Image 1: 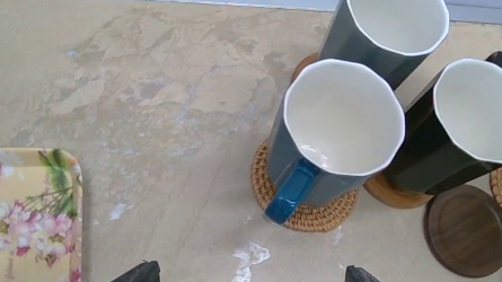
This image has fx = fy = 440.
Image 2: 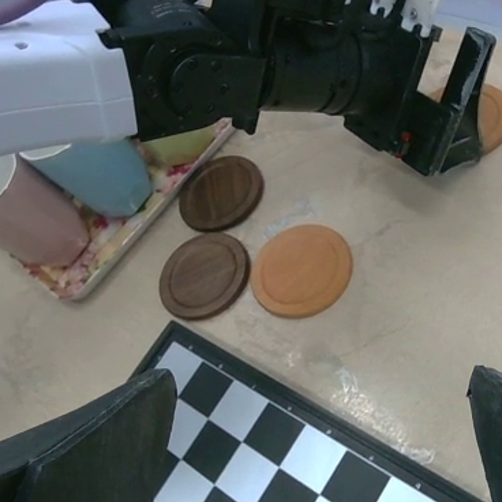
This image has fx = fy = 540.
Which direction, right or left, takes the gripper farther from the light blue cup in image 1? left
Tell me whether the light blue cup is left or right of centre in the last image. left
